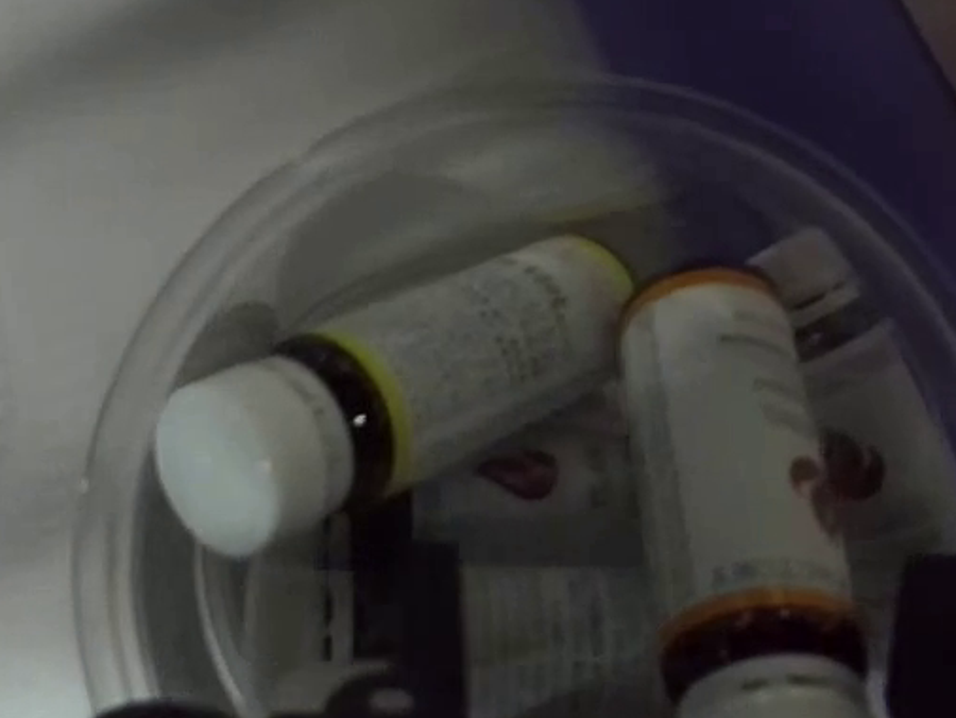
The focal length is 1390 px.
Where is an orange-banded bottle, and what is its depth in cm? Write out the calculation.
Pixel: (760, 645)
Edges: (651, 571), (839, 543)
Size in the image = √((839 − 651)² + (571 − 543)²) = 190 px
Real size ≈ 2.2 cm
Depth = focal length × real size ÷ size in the image = 1390 × 2.2 ÷ 190 = 16.1 cm
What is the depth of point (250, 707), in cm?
17.5
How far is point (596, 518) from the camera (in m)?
0.192
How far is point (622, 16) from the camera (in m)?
0.242
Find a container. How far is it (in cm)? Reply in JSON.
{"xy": [475, 169], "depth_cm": 23.9}
